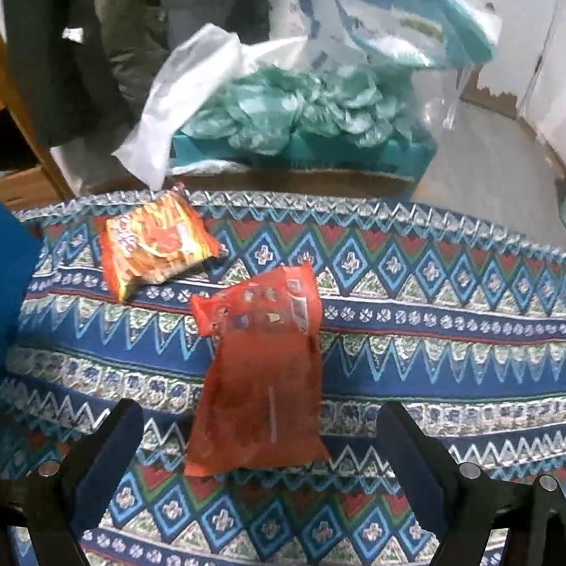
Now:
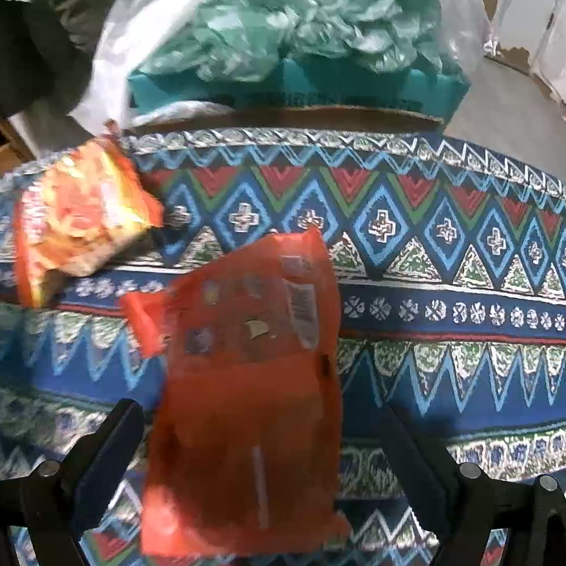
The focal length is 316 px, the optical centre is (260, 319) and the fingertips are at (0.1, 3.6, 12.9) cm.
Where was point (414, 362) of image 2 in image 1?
[369, 348]
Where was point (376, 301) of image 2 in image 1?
[344, 309]
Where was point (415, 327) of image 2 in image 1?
[370, 326]
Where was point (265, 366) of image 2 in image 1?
[278, 340]
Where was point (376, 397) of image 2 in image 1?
[344, 369]
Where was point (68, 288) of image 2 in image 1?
[139, 292]
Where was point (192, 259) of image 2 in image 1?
[229, 279]
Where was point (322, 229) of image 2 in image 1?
[312, 264]
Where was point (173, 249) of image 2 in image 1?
[217, 272]
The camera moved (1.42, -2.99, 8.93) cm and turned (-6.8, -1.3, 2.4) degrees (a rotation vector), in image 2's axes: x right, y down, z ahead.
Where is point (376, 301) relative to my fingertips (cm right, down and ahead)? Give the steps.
In image 1: (344, 309)
Lens distortion: small
With the camera's turn undone = (344, 309) rotated by (6.8, 1.3, -2.4) degrees = (351, 267)
Parallax in y = 267 - 301 = -34 px
Pixels from centre = 267 - 319 = -52 px
Depth = (focal length * move down - pixels from centre * move ahead) / parallax = (316 * (-2.99) - (-52) * 8.93) / (-34) = (-944.84 - (-464.36)) / (-34) = -480.48 / (-34) = 14.1 cm
Right of the camera ~ 5.4 cm
Down from the camera ~ -0.9 cm
Offset = (right, down, depth) - fingertips = (5.4, -0.9, 14.1) - (0.1, 3.6, 12.9) = (5.3, -4.5, 1.2) cm
Between the fingers? no
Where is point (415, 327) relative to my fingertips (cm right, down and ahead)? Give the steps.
In image 1: (370, 326)
Lens distortion: large, but it has little effect on this depth
With the camera's turn undone = (370, 326) rotated by (6.8, 1.3, -2.4) degrees = (378, 283)
Parallax in y = 283 - 327 = -44 px
Pixels from centre = 283 - 319 = -36 px
Depth = (focal length * move down - pixels from centre * move ahead) / parallax = (316 * (-2.99) - (-36) * 8.93) / (-44) = (-944.84 - (-321.48)) / (-44) = -623.36 / (-44) = 14.2 cm
Right of the camera ~ 7.7 cm
Down from the camera ~ 0.4 cm
Offset = (right, down, depth) - fingertips = (7.7, 0.4, 14.2) - (0.1, 3.6, 12.9) = (7.6, -3.2, 1.3) cm
Between the fingers? no
